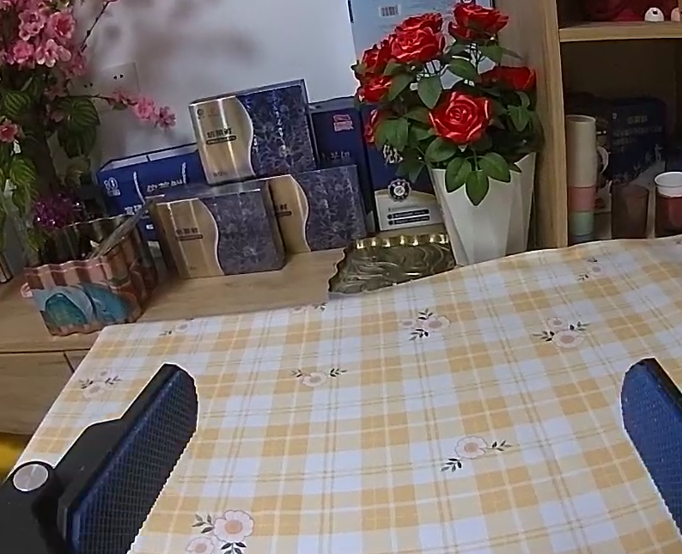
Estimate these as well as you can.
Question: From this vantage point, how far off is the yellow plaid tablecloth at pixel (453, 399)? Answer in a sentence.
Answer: It's about 56.0 cm away.

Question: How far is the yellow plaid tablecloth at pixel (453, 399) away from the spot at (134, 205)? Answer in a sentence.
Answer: I get 81.5 cm.

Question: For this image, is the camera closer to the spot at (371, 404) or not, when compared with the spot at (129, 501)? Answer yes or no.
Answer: No

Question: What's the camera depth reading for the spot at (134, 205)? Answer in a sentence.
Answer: It's about 107.5 cm away.

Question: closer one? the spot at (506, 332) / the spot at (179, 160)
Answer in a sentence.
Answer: The spot at (506, 332) is in front.

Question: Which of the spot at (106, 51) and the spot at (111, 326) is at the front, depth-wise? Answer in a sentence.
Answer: The spot at (111, 326) is closer to the camera.

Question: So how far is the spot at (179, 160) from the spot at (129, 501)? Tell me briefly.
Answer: About 103.4 cm.

